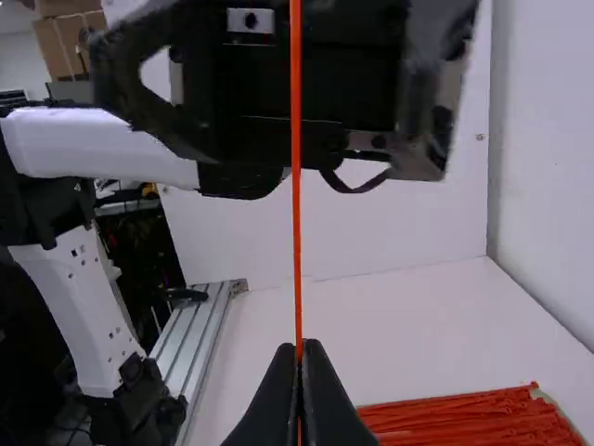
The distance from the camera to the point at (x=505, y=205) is 83.5 cm.
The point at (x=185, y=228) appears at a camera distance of 89.2 cm.
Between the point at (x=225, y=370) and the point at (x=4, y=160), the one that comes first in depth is the point at (x=4, y=160).
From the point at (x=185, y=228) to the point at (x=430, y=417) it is 65.5 cm.
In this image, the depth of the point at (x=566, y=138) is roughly 61.3 cm.
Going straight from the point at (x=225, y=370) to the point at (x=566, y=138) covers 73.7 cm.
